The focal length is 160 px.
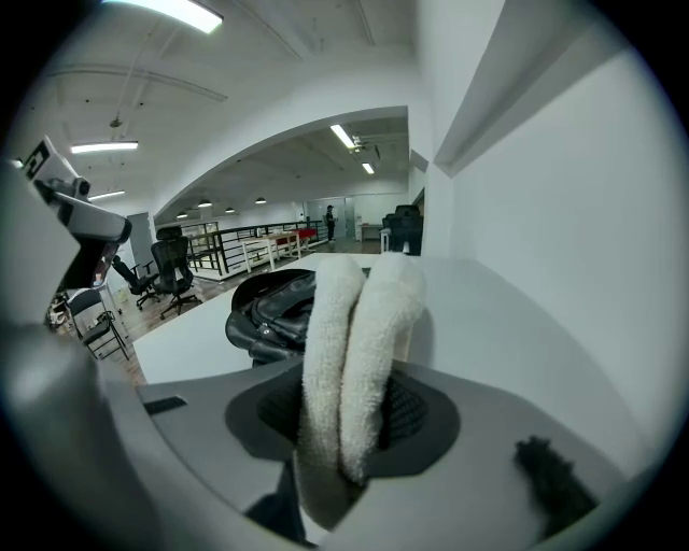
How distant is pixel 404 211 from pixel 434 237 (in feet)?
2.826

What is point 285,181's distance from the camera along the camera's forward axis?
204.74 inches

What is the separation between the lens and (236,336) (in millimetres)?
188

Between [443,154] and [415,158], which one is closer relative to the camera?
[443,154]

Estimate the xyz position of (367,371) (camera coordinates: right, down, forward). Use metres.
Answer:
(0.008, 0.040, 0.063)

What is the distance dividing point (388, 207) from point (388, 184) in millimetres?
816

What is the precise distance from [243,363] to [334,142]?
5515mm

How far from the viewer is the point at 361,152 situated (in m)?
3.625

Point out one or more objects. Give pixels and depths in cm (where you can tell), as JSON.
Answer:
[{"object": "backpack", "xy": [264, 307], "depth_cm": 26.3}, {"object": "cloth", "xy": [355, 335]}]

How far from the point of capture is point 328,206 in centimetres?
544.0

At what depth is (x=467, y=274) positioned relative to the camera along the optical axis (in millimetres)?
548

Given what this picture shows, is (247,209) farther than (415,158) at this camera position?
Yes

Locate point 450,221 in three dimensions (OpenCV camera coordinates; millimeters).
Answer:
(895, -504, 1227)

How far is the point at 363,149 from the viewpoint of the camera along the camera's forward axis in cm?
342.6

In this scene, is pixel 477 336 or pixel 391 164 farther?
pixel 391 164

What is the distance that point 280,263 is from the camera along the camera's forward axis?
394.9cm

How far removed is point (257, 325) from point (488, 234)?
0.966m

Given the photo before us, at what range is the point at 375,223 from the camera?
5.605m
